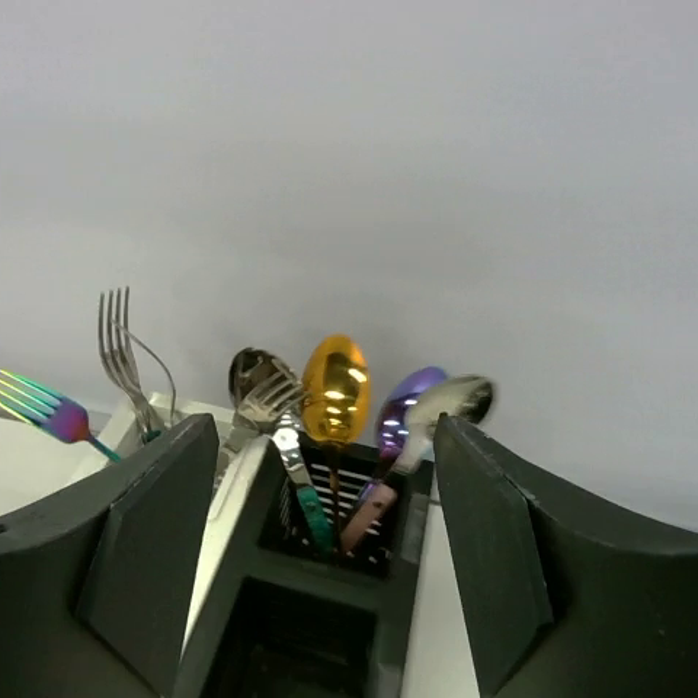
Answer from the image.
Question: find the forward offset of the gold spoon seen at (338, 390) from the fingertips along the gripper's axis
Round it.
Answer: Roughly 5 in.

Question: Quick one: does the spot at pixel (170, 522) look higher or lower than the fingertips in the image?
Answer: Lower.

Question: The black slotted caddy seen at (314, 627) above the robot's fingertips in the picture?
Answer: Nope.

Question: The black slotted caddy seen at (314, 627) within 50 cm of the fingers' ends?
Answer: Yep.

